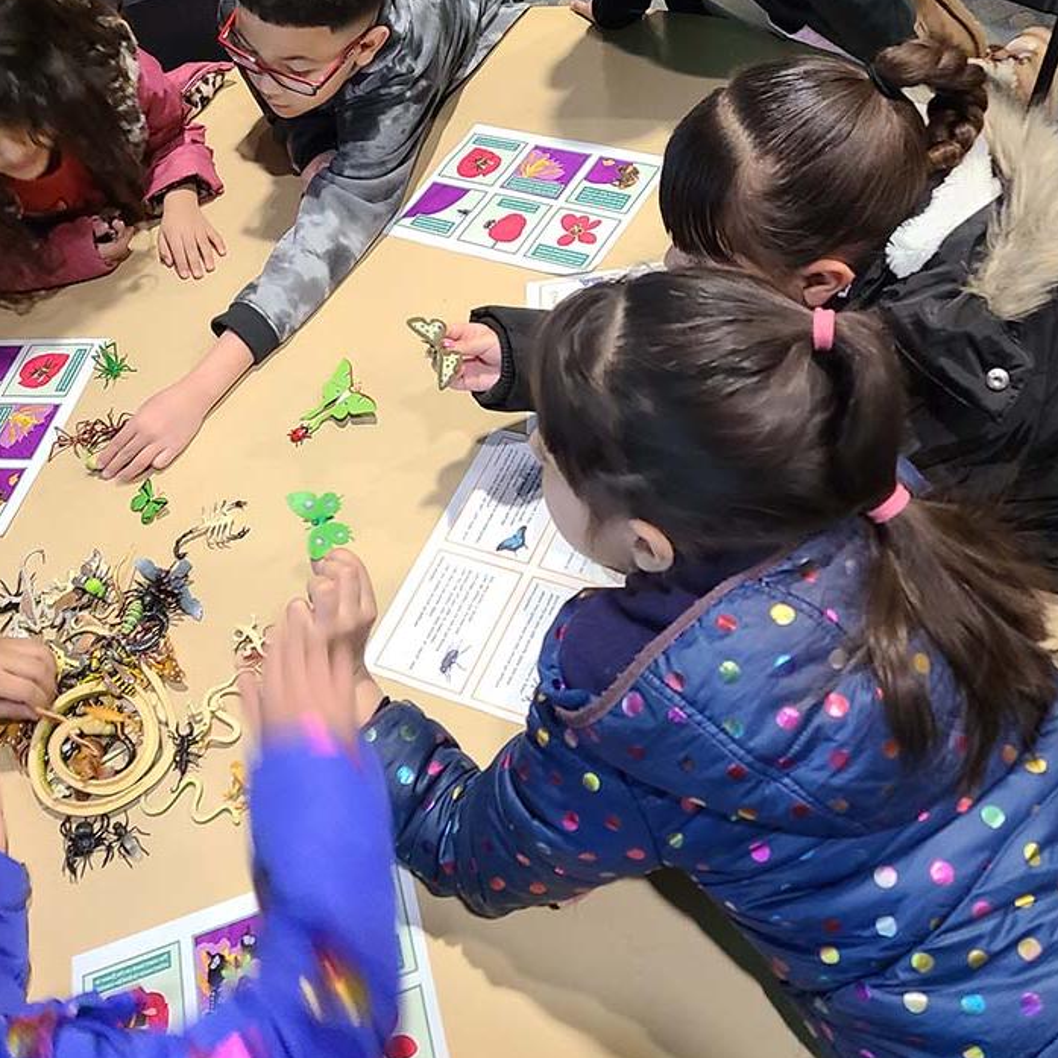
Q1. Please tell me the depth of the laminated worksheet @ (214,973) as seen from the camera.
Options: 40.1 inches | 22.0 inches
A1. 40.1 inches

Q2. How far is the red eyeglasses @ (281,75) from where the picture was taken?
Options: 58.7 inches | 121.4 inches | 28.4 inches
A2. 58.7 inches

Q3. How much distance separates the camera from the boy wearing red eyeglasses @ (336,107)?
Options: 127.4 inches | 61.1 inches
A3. 61.1 inches

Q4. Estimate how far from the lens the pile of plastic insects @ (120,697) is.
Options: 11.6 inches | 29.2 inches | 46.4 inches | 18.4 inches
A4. 46.4 inches

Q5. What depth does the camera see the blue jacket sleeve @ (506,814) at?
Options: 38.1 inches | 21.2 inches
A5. 38.1 inches

